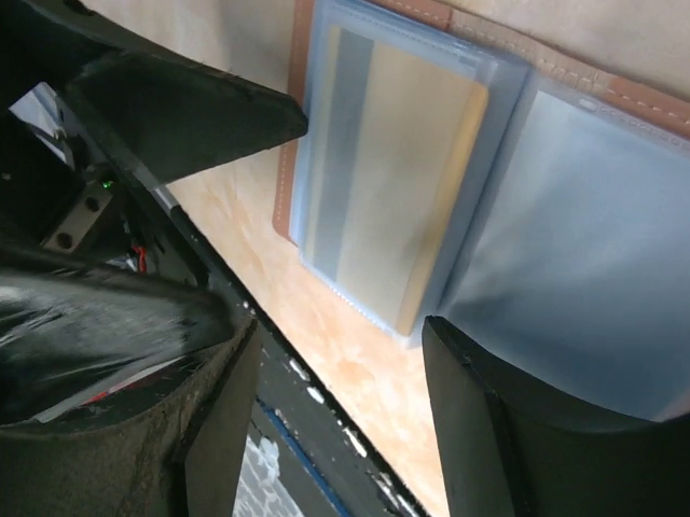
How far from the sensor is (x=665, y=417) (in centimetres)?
11.3

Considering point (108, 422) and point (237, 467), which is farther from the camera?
point (237, 467)

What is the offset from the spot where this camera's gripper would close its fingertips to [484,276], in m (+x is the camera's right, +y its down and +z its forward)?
(0.042, -0.016, -0.011)

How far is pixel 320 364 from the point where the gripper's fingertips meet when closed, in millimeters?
90

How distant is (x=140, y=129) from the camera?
0.165 meters

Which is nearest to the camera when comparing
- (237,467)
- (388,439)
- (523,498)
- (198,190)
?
(523,498)

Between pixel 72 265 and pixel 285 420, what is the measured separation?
21.5 cm

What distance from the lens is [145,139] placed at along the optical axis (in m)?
0.168

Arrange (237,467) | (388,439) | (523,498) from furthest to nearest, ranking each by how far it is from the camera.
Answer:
(388,439), (237,467), (523,498)

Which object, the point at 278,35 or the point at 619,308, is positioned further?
the point at 278,35

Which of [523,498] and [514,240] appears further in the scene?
[514,240]

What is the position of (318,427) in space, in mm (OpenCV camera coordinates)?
(-15, 93, 257)

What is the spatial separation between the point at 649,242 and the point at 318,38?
4.25 inches

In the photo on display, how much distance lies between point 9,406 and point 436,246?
0.395ft

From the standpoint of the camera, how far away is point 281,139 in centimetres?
16.1

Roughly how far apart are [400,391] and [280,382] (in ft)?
0.329

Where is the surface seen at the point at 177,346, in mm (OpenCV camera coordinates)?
(-37, 19, 103)

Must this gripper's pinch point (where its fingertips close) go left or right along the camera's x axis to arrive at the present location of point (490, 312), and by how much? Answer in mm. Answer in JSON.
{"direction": "right", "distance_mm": 44}

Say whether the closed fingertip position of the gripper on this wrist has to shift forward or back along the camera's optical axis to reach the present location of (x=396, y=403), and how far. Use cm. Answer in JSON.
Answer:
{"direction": "forward", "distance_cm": 4.8}

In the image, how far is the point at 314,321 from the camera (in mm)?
222

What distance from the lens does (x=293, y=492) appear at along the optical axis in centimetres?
30.6

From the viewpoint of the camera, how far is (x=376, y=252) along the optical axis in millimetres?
154

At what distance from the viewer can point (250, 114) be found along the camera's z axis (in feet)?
0.511

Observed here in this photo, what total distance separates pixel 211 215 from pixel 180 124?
0.332 feet

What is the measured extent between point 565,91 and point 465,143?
2.5 centimetres

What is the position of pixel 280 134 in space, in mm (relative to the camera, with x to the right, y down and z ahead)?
(-22, -42, 160)

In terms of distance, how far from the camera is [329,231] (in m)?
0.169
